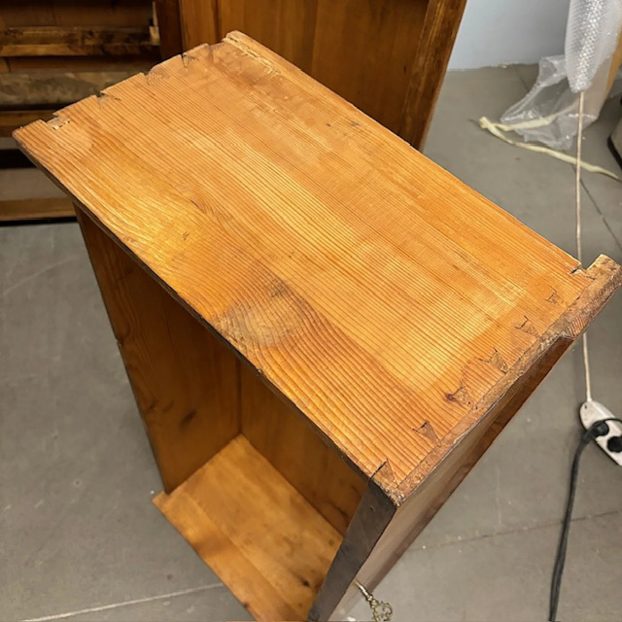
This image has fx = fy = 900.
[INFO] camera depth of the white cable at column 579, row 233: 225.8 cm
